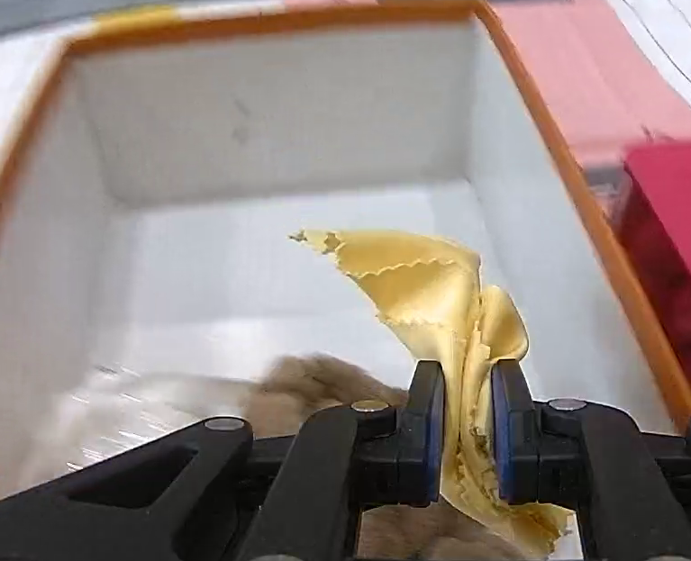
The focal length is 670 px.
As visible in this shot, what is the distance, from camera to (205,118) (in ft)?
1.132

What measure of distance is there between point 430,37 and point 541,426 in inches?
10.07

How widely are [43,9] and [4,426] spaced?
163.8cm

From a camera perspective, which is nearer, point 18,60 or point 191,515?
point 191,515

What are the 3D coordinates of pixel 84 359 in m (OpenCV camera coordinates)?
(-0.130, 0.040, 0.315)

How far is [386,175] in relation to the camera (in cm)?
37.8

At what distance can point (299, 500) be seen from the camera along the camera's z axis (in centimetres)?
7.9

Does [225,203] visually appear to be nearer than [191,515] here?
No

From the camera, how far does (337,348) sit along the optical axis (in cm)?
31.5

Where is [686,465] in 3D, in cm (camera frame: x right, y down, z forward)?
(4.7, 2.8, 8.5)

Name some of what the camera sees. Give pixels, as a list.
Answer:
- crumpled yellow cloth (437,287)

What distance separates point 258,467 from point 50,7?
1790 mm

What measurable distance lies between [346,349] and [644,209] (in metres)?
0.155

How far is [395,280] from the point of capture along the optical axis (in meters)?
0.158

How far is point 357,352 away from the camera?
313 mm

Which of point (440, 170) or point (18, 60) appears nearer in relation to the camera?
point (440, 170)

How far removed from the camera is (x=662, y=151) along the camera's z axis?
0.725ft

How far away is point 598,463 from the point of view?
0.083 metres
